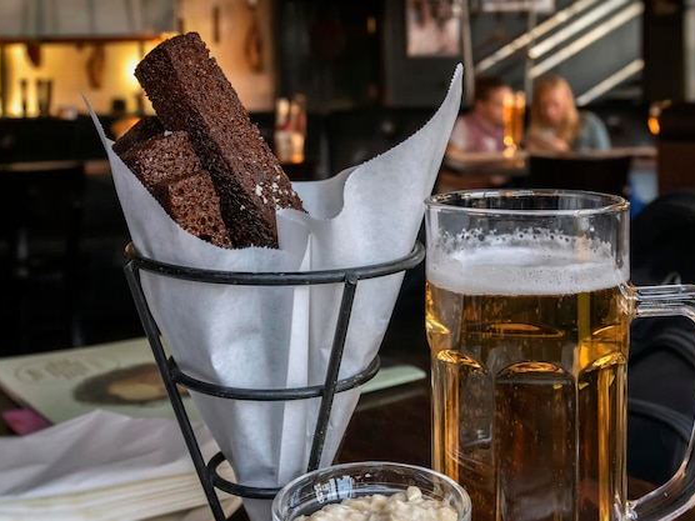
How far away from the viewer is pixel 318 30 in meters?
8.86

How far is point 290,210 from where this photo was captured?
525 mm

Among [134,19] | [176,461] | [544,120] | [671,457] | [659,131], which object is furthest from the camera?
[134,19]

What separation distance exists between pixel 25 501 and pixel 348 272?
312 millimetres

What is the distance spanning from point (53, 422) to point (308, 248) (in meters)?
0.47

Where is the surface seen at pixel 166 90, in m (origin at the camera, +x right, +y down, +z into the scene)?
(-0.11, -0.10, 0.55)

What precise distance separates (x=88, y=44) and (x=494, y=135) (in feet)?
13.4

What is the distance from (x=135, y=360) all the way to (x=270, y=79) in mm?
8040

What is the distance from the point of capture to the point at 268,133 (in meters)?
5.04

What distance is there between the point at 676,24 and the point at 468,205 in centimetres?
838

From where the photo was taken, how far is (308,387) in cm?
53

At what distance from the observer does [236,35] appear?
8699 millimetres

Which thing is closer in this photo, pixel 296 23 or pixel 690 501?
pixel 690 501

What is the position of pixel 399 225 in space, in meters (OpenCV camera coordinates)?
(0.03, -0.02, 0.54)

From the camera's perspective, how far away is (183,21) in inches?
332

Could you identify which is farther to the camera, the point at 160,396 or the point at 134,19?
the point at 134,19

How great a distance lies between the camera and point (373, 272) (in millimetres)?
512

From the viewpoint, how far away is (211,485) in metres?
0.56

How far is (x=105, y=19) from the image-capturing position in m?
7.63

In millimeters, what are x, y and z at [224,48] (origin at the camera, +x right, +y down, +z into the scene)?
(-1152, -1990, 8647)

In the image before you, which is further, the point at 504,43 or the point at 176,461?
the point at 504,43

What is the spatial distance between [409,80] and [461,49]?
63 centimetres

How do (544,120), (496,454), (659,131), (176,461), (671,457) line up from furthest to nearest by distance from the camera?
(544,120) → (659,131) → (671,457) → (176,461) → (496,454)
